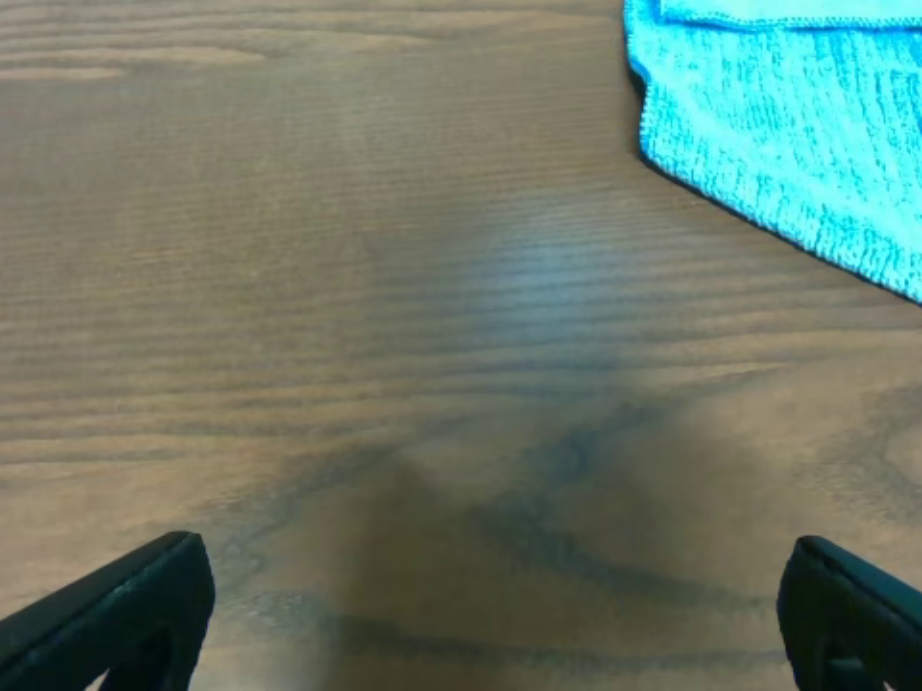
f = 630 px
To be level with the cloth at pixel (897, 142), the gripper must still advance 19.4 cm.
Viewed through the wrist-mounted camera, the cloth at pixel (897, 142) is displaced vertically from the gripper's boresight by 3.6 cm up.
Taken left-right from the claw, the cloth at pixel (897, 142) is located 16.7 cm right.
